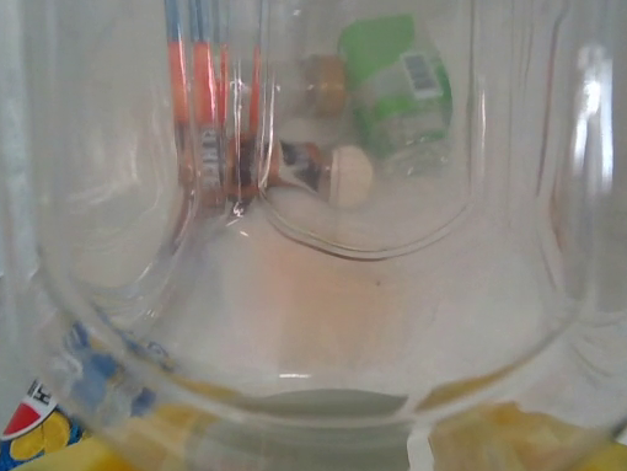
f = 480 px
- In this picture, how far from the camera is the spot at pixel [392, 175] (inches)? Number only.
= 13.2
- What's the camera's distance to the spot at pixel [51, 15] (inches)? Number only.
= 14.0
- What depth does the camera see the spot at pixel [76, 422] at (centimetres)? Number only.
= 21.6
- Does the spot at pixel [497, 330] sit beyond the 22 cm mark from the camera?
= Yes
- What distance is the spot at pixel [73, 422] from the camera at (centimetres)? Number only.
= 21.5
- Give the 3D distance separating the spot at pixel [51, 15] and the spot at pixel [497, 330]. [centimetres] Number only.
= 38.2
